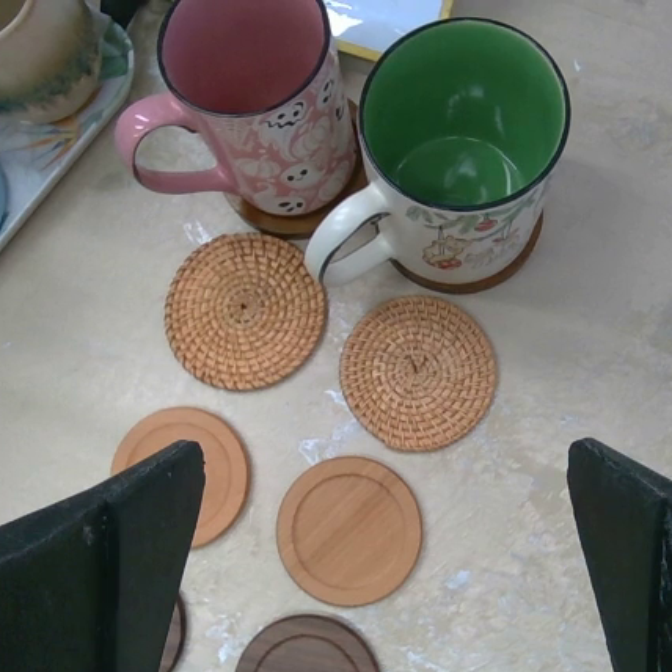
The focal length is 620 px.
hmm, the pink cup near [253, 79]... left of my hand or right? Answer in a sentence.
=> In this image, the pink cup near [253, 79] sits on the gripper's left.
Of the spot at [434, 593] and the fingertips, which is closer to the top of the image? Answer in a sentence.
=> The fingertips are nearer the top of the image than the spot at [434, 593].
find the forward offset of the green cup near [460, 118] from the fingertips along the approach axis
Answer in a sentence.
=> The remaining forward travel before the fingers are even with the green cup near [460, 118] is 27.8 cm.
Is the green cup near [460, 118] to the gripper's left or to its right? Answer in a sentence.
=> Relative to the gripper, the green cup near [460, 118] is on the right.
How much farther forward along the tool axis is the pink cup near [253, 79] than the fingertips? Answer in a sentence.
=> Looking down the gripper's axis, the fingertips are behind the pink cup near [253, 79] by 26.7 cm.
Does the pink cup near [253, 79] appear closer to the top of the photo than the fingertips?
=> Yes.
